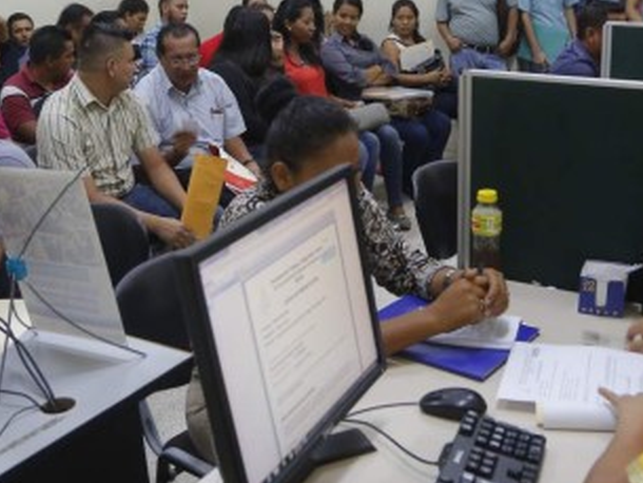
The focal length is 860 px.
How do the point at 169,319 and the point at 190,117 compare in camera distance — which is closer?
the point at 169,319

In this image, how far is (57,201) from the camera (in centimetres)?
161

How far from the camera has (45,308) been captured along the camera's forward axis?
5.92 feet

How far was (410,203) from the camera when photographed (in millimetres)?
5361

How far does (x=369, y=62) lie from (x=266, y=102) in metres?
1.37

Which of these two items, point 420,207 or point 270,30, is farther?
point 270,30

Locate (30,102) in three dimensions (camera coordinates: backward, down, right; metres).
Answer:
(-4.41, -0.70, -1.45)

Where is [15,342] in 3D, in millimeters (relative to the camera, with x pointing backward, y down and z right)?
(-1800, 199, -609)

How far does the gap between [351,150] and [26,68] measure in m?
3.19

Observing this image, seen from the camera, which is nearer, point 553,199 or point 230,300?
point 230,300

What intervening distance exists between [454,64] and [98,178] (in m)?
3.24

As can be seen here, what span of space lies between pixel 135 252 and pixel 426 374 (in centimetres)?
109

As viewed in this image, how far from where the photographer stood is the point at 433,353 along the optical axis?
167 cm

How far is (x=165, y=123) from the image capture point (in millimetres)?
3965

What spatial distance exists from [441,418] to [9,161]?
1499mm

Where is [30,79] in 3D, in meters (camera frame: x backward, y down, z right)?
(-4.44, -0.83, -1.46)

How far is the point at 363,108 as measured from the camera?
193 inches

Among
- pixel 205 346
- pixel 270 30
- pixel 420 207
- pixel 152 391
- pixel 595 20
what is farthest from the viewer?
pixel 270 30

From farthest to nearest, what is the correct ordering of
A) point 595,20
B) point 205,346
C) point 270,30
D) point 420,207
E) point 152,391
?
point 270,30
point 595,20
point 420,207
point 152,391
point 205,346

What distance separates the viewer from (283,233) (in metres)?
1.13

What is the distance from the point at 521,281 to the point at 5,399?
1135 millimetres

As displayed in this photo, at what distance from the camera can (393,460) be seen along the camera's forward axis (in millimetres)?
1348

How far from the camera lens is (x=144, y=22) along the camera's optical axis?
6306 mm
